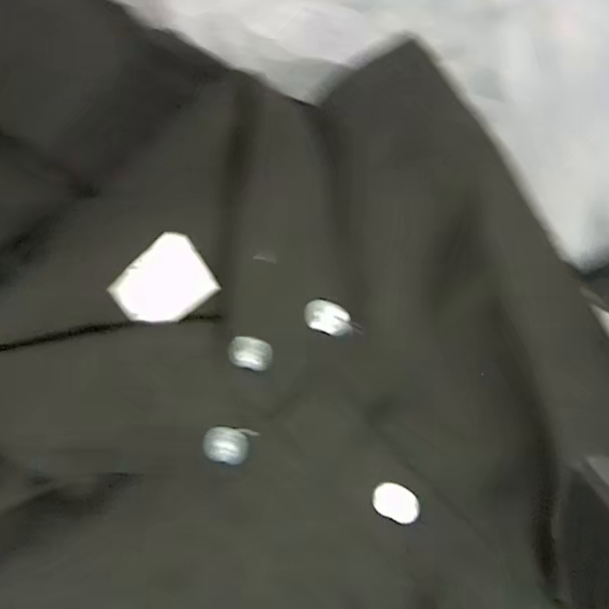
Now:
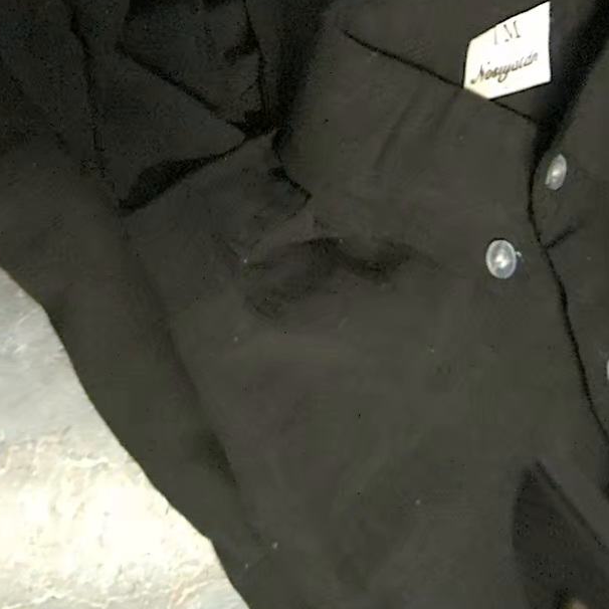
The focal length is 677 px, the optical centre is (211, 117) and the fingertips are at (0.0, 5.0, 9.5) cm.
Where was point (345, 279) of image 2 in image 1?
[51, 525]
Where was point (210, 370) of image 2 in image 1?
out of view
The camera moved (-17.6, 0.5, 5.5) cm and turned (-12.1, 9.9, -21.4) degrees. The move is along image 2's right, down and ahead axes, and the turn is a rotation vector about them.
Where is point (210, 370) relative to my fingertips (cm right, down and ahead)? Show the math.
In image 1: out of view, so can't triangulate
Depth by eye: about 18.1 cm
Right of the camera: about 0.0 cm
Down from the camera: about 6.3 cm
From the fingertips = (right, down, depth) - fingertips = (0.0, 6.3, 18.1) - (0.0, 5.0, 9.5) = (0.0, 1.3, 8.6) cm
If I closed now, would that point be between the fingertips? no
